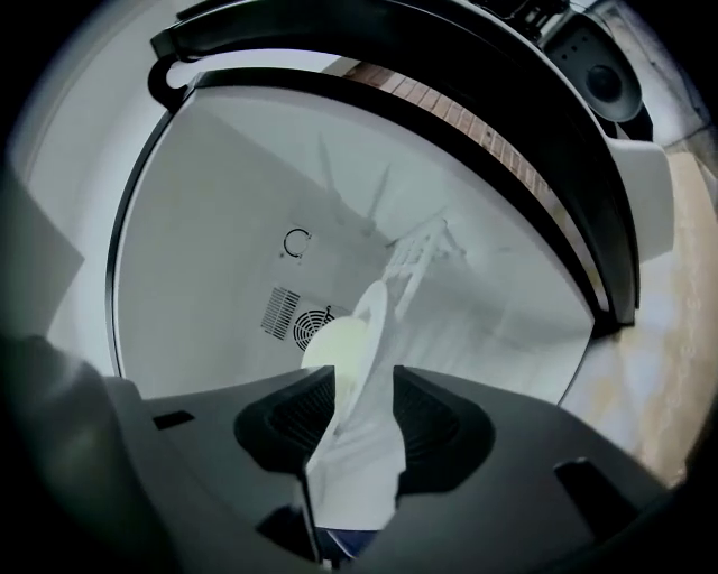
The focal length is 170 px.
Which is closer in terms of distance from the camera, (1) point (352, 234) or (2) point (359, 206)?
(2) point (359, 206)

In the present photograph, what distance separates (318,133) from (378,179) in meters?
0.044

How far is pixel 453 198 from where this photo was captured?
0.275 feet

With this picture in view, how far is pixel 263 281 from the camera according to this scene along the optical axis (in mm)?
258

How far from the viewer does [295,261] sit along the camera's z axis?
25.8cm

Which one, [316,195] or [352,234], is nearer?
[316,195]

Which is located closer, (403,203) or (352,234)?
(403,203)

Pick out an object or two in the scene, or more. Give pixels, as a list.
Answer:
- white plate [350, 333]

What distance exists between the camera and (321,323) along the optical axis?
267 mm

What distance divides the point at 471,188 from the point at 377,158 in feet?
0.170

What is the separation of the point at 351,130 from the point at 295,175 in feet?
0.266

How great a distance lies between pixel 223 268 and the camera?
250 millimetres

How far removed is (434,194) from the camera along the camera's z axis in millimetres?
87

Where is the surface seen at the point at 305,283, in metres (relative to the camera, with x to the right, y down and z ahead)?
(-0.090, -0.004, 0.263)

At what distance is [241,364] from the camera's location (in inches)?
10.51

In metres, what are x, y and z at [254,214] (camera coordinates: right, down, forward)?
(-0.180, -0.119, 0.242)

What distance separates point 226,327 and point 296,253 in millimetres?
197

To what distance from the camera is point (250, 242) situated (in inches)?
9.80
